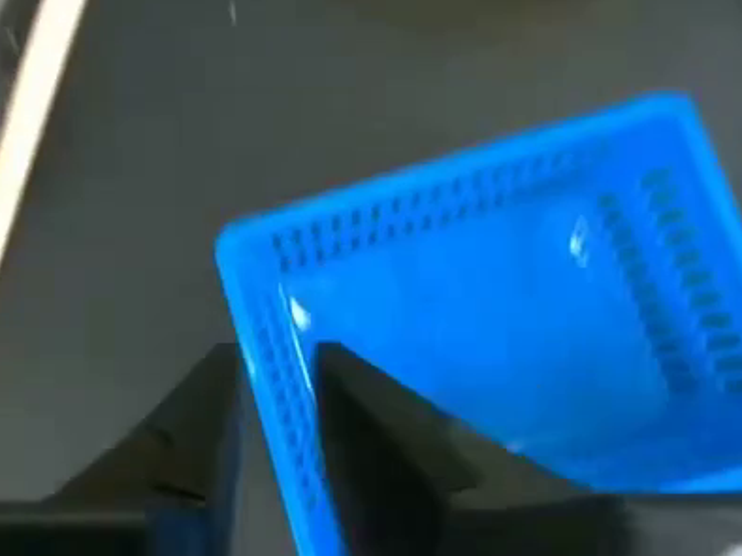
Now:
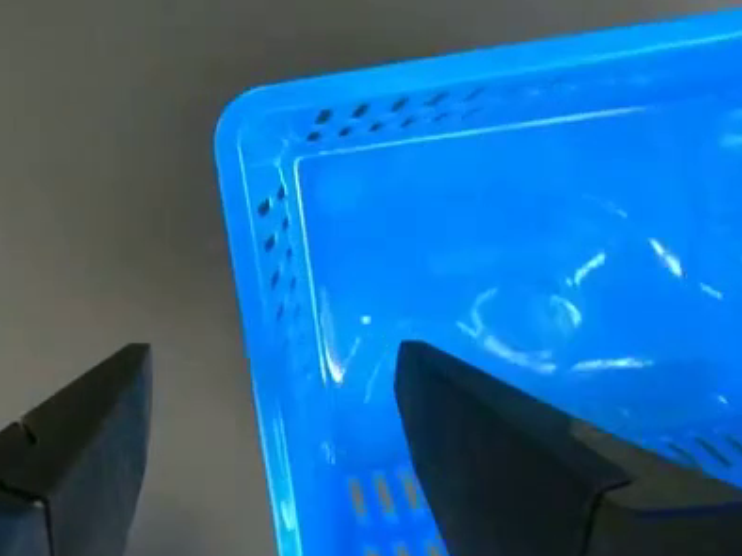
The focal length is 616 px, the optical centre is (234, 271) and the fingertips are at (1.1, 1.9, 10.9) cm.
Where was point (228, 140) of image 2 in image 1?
[226, 258]
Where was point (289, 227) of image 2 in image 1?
[282, 330]
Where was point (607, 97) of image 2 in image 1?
[470, 207]
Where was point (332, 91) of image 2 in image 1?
[290, 219]
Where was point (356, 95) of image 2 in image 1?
[304, 218]
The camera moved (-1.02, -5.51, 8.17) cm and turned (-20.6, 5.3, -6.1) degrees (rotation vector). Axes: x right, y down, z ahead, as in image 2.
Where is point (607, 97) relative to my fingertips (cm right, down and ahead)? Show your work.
Match in image 1: (470, 207)
Lens distortion: small
Corrected for the turn = (470, 207) rotated by (20.6, -5.3, 6.1) degrees = (445, -4)
Parallax in x = 445 − 607 = -162 px
Pixels from centre = 445 − 234 = 211 px
Depth = (focal length × move right − pixels from centre × move ahead) / parallax = (616 × (-1.02) − 211 × 8.17) / (-162) = (-628.32 − 1723.87) / (-162) = -2352.19 / (-162) = 14.5 cm
Right of the camera ≈ 8.9 cm
Down from the camera ≈ -4.2 cm
From the fingertips = (right, down, depth) − fingertips = (8.9, -4.2, 14.5) − (1.1, 1.9, 10.9) = (7.8, -6.1, 3.6) cm
Between the fingers? no
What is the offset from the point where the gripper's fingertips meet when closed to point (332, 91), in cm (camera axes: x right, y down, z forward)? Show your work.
Match in image 1: (290, 219)
Lens distortion: small
Corrected for the turn = (290, 219) rotated by (20.6, -5.3, 6.1) degrees = (253, -17)
Parallax in y = -17 − 91 = -108 px
Pixels from centre = -17 − 271 = -288 px
Depth = (focal length × move down − pixels from centre × move ahead) / parallax = (616 × (-5.51) − (-288) × 8.17) / (-108) = (-3394.16 − (-2352.96)) / (-108) = -1041.2 / (-108) = 9.6 cm
Right of the camera = (x − centre x) × depth / focal length = (332 − 234) × 9.6 / 616 = 1.5 cm
Down from the camera = (y − centre y) × depth / focal length = (91 − 271) × 9.6 / 616 = -2.8 cm
From the fingertips = (right, down, depth) − fingertips = (1.5, -2.8, 9.6) − (1.1, 1.9, 10.9) = (0.4, -4.7, -1.3) cm
Between the fingers? no
